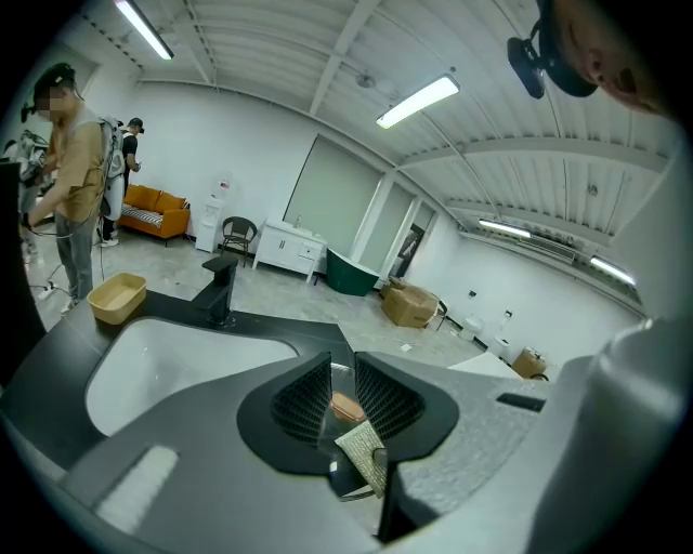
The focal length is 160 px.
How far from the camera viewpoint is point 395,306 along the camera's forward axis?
2.801 metres

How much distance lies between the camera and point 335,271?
116.54 inches

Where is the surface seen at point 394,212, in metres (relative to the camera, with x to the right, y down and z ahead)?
(1.189, -1.418, 3.620)

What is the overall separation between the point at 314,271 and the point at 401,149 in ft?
9.704

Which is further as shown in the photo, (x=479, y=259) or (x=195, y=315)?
(x=479, y=259)

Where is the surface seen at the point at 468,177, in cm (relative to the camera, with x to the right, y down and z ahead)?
(226.4, -173.3, 230.4)

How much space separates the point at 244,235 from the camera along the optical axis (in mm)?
2496

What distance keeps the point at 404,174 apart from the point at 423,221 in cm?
136.3

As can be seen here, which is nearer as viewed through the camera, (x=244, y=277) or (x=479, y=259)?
(x=244, y=277)

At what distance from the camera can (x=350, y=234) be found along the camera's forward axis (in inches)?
137.91

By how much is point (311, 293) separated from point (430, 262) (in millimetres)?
3551

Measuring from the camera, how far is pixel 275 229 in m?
2.349

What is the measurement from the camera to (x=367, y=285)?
3.232 m

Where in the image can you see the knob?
(348, 407)

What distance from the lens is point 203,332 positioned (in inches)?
12.85

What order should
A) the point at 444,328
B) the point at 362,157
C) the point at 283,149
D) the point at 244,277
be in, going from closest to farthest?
the point at 244,277, the point at 283,149, the point at 362,157, the point at 444,328

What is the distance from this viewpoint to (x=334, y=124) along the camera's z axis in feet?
7.347

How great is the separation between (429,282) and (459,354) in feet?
8.274
